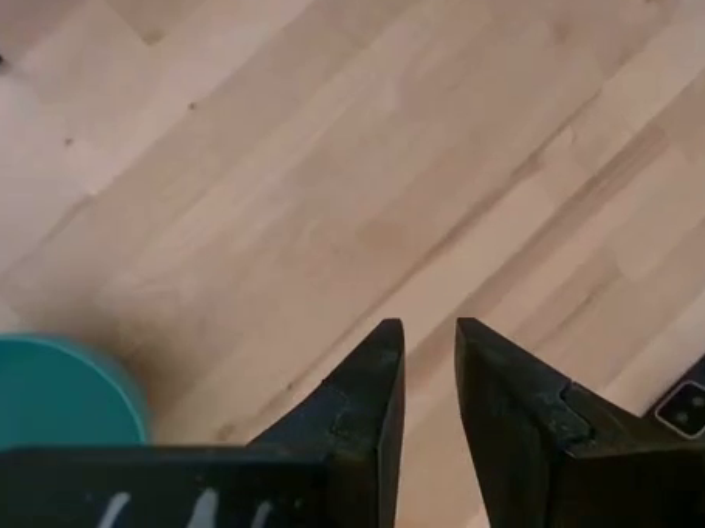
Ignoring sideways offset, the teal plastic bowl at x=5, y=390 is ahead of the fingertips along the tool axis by 17.9 centimeters.
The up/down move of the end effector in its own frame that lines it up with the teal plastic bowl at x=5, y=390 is 14.1 centimeters down.
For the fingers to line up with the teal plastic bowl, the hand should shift 26.1 centimeters to the left.
